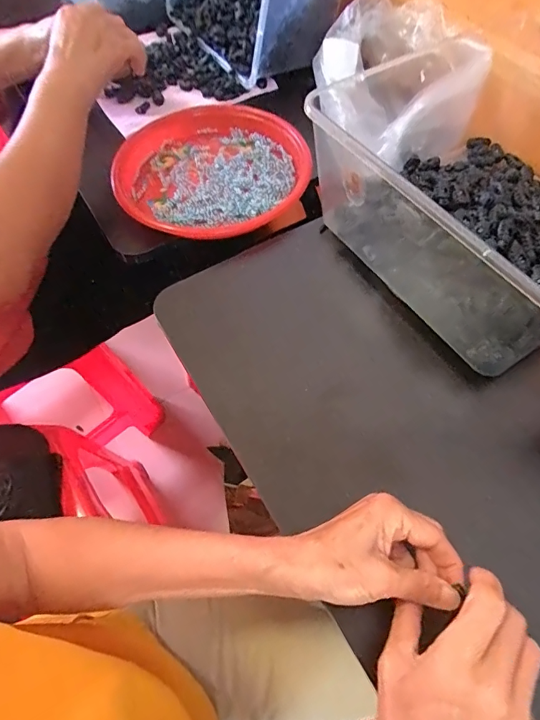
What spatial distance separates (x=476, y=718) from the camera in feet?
0.719

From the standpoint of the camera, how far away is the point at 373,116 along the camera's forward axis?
556mm

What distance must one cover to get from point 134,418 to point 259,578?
2.926 ft

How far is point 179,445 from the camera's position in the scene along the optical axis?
122.5 cm

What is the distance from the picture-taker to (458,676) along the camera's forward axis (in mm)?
228

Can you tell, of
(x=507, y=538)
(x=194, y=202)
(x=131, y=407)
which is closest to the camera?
(x=507, y=538)

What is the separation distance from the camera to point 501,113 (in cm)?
53.8

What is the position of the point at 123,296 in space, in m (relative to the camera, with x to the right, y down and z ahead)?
(-0.233, -0.101, 0.695)

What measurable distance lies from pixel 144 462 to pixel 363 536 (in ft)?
3.212

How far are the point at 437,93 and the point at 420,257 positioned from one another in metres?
0.213

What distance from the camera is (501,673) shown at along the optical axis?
0.230m

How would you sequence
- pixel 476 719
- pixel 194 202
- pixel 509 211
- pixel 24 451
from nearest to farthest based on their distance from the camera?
pixel 476 719
pixel 509 211
pixel 194 202
pixel 24 451

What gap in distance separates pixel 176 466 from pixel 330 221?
89.4 cm

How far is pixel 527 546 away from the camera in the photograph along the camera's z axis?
442 millimetres

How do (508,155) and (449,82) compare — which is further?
(508,155)

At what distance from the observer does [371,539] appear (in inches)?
11.09

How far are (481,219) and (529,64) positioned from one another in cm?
23.7

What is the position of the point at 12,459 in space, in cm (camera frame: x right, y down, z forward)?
(-39.0, 15.1, 66.1)

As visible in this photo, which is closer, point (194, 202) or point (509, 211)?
point (509, 211)

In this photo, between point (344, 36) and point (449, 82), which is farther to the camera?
point (344, 36)

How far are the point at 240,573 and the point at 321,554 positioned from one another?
5.6 cm

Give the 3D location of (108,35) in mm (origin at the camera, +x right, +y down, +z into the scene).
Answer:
(-205, -411, 554)

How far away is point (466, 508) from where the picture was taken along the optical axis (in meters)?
0.459
